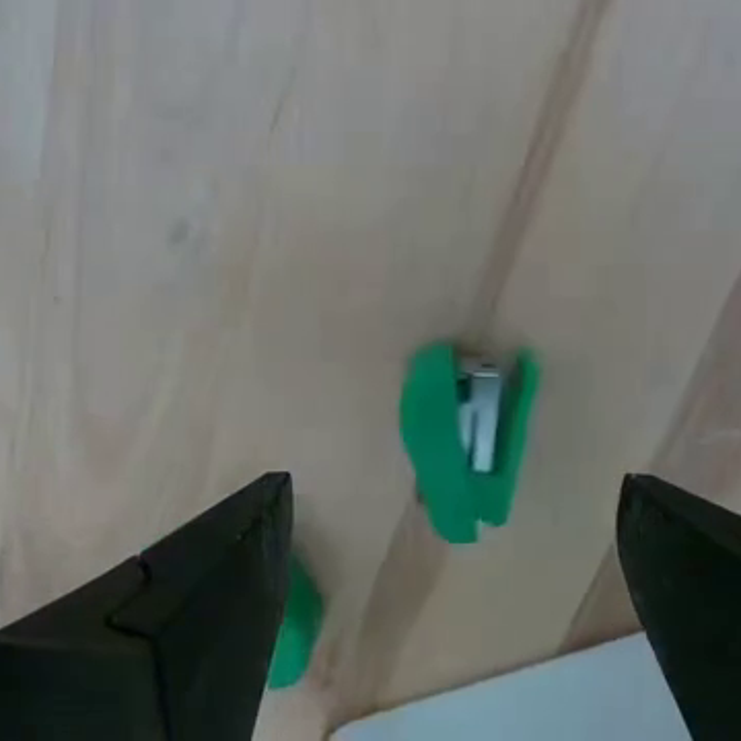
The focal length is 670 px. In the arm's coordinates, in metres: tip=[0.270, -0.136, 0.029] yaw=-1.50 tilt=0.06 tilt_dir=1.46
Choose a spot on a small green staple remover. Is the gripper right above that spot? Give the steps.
Small green staple remover: at (468, 437)
Going straight down, the gripper lands at: (446, 431)
Gap right in the picture ≈ 0.004 m
Gap up in the picture ≈ -0.001 m
Picture right, in the arm's axes = (cos(yaw), sin(yaw)) = (cos(-1.50), sin(-1.50)) = (0.071, -0.997)
Picture up, in the arm's axes = (-sin(yaw), cos(yaw)) = (0.997, 0.071)
Move = gap right × picture right + gap up × picture up = 0.004 × (0.071, -0.997) + (-0.001) × (0.997, 0.071) = (-0.001, -0.004) m
Goal = tip + move = (0.270, -0.136) + (-0.001, -0.004) = (0.269, -0.140) m
Distance to move = √((-0.001)² + (-0.004)²) = 0.004 m
Lined up (within 0.02 m)? 0.004 < 0.02, so yes
